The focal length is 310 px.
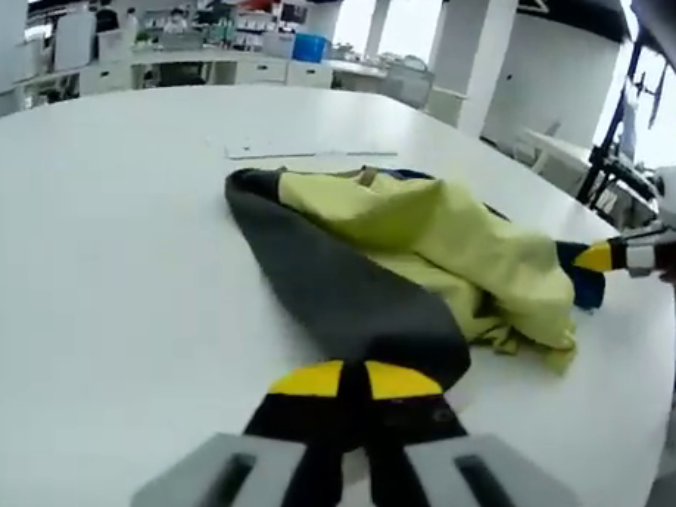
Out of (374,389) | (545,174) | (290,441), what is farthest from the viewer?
(545,174)

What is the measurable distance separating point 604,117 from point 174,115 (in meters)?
4.973

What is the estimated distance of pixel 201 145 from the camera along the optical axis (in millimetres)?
410

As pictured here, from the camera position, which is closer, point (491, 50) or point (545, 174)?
point (545, 174)

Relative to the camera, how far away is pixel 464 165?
56.6cm

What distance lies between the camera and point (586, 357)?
0.206 meters

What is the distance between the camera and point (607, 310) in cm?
26.9

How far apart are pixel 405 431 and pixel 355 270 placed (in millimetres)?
109

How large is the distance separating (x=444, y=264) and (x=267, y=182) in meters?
0.176

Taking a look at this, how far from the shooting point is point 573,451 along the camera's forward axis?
0.438 feet

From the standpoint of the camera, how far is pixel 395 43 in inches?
189.72

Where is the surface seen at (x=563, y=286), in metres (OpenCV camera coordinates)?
(0.170, 0.028, 0.190)

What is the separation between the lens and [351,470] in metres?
0.127

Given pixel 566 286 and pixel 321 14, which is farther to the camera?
pixel 321 14

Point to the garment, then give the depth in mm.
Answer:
(426, 248), 241 mm

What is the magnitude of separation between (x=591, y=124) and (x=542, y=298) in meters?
4.870

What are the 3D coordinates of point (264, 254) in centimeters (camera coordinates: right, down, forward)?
(-5.6, 0.1, 23.3)

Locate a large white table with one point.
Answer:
(58, 270)

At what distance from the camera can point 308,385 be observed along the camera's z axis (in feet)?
0.323
